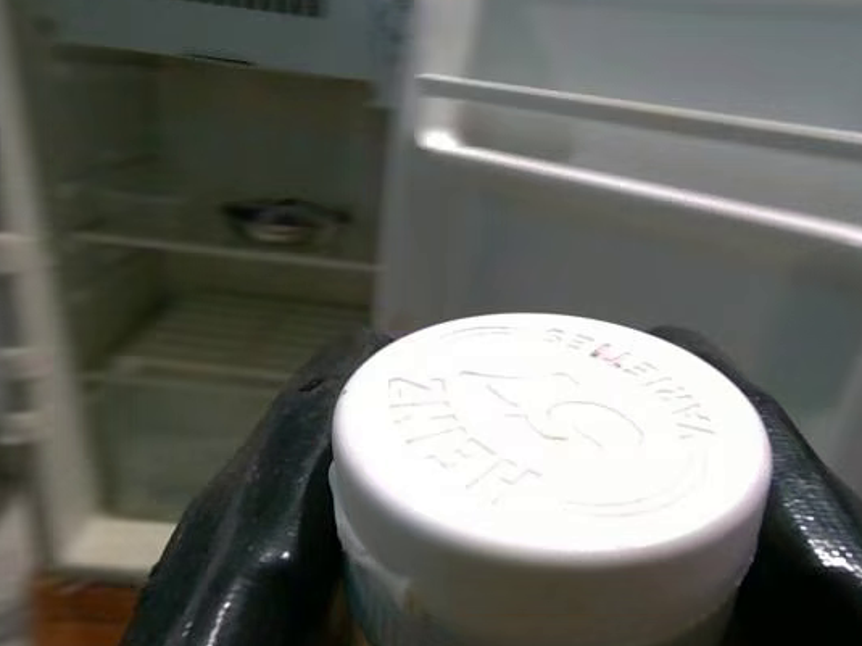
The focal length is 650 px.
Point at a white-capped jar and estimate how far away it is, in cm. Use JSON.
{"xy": [550, 479], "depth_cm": 5.7}
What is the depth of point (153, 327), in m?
0.893
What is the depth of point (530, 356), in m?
0.069
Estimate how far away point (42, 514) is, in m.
0.739
